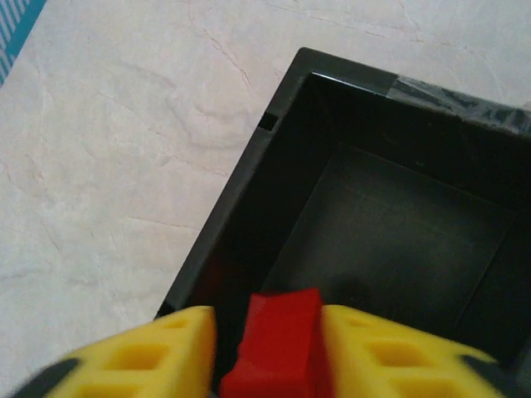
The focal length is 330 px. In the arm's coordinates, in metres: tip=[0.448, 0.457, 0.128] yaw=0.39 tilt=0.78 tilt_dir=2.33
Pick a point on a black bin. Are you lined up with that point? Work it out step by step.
Black bin: pixel (249, 191)
Spot straight below the gripper: (327, 303)
Offset right in the picture ≈ -0.017 m
Offset up in the picture ≈ 0.048 m
Picture right, in the arm's axes = (cos(yaw), sin(yaw)) = (cos(0.39), sin(0.39)) = (0.925, 0.380)
Picture up, in the arm's axes = (-sin(yaw), cos(yaw)) = (-0.380, 0.925)
Move = offset right × picture right + offset up × picture up = -0.017 × (0.925, 0.380) + 0.048 × (-0.380, 0.925) = (-0.034, 0.038) m
Goal = tip + move = (0.448, 0.457) + (-0.034, 0.038) = (0.414, 0.495) m
Length of the move = √((-0.034)² + 0.038²) = 0.051 m
Lined up (within 0.02 m)? 0.051 ≥ 0.02, so no
